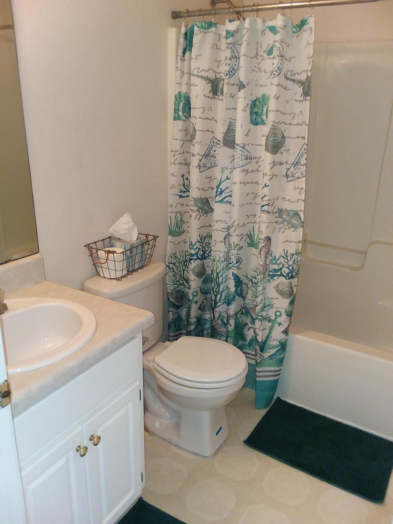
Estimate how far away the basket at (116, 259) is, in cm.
202.7
